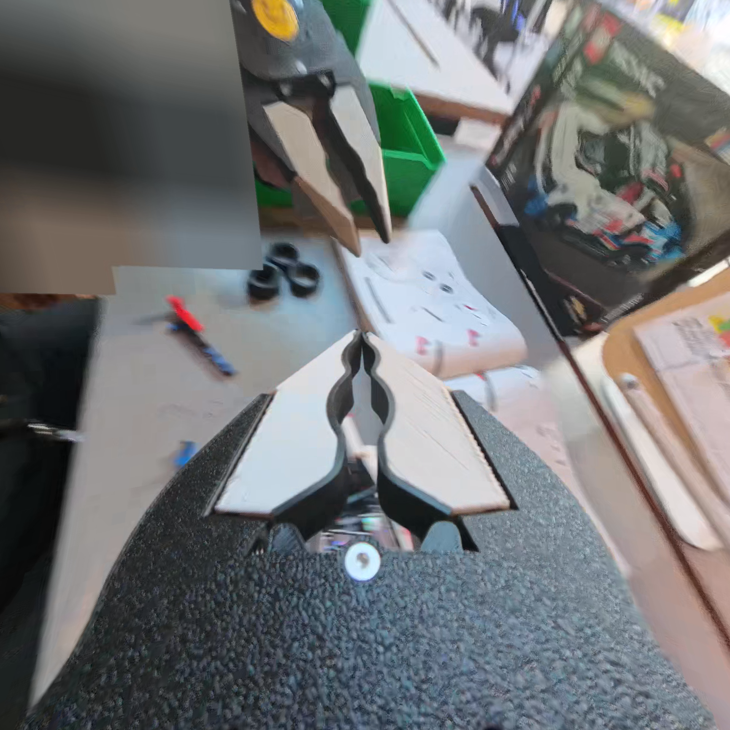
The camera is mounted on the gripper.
distance from camera to the spot at <538, 411>? Measure in centimetres. Use a full sentence. Answer: The distance between the lens and the spot at <538, 411> is 36.4 centimetres.
Give me the difference in range between the spot at <489, 239> and the spot at <80, 463>, the first being farther. Measure in centimetres. Use a full sentence. Answer: The depth of the spot at <489, 239> minus the depth of the spot at <80, 463> comes out to 29.9 centimetres.
Does the spot at <64, 657> sit beyond the 12 centimetres mark from the camera? Write 1 for yes and 0 for no. Answer: 1
How far from the camera would you say the spot at <338, 134> is? Measure in centimetres. Use a full sentence. Answer: Seen from the camera, the spot at <338, 134> lies at a depth of 20.6 centimetres.
Depth reading at the spot at <720, 9>? Measure in centimetres. Use a full sentence. Answer: The range from the camera to the spot at <720, 9> is 269.1 centimetres.
How much distance lies between the spot at <653, 146> and the spot at <64, 657>, point to point? Measure in centimetres. Use a full sentence. Answer: The estimated distance from the spot at <64, 657> to the spot at <653, 146> is 75.9 centimetres.
What's the depth to the spot at <653, 146>? Measure in centimetres. Use a full sentence. Answer: The estimated depth of the spot at <653, 146> from the camera is 38.9 centimetres.
